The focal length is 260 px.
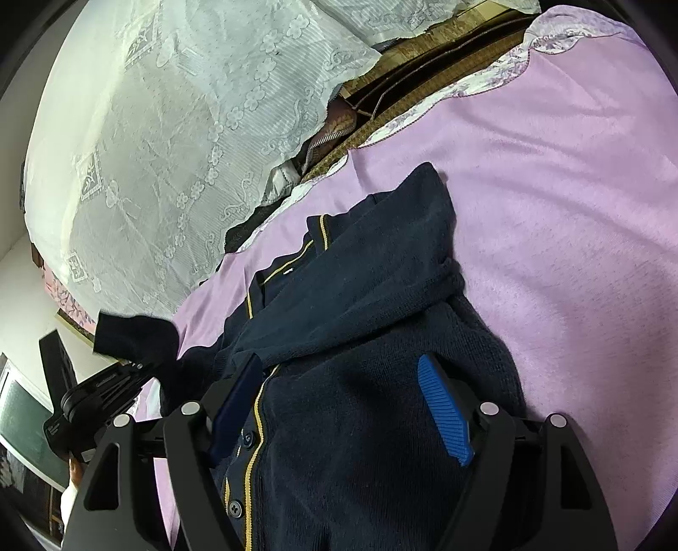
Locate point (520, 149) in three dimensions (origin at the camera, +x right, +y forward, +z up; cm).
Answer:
(12.5, 13.1, 9.7)

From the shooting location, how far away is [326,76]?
1.095 feet

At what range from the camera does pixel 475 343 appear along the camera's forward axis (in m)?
0.099

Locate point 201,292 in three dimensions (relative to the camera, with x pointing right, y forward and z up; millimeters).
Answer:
(-343, 575, -12)

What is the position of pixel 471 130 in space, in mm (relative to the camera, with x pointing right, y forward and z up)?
(106, 164, 127)

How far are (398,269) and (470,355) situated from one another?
7.6 cm

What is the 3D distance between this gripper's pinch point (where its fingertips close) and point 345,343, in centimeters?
2.5

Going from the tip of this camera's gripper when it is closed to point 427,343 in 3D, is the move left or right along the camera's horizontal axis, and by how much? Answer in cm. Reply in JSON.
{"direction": "right", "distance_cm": 4.0}

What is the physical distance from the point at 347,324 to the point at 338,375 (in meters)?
0.031

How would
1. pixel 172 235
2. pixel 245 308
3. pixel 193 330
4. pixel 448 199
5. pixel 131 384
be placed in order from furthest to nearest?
1. pixel 172 235
2. pixel 193 330
3. pixel 245 308
4. pixel 131 384
5. pixel 448 199

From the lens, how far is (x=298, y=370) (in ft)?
0.555

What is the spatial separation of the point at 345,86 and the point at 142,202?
58.9 centimetres

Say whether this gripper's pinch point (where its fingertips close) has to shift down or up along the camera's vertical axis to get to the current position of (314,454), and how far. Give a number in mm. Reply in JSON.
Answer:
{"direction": "down", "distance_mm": 51}

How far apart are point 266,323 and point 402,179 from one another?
18.9 cm

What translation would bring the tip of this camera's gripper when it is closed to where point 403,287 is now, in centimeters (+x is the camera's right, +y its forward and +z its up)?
(3.3, 1.4, 3.7)

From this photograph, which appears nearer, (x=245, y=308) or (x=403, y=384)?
(x=403, y=384)

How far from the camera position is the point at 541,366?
0.074 metres

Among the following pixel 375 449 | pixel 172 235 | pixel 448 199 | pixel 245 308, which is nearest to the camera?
pixel 375 449

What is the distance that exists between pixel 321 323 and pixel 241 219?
0.510 m

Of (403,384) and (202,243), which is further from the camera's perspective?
(202,243)

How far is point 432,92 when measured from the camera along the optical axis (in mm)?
340

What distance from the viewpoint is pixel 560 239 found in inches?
3.56

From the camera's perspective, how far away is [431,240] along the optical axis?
0.150 m

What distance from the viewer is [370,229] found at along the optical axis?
0.666ft

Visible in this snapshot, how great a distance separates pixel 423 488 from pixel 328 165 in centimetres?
49.4

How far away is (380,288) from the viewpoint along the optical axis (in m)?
0.160
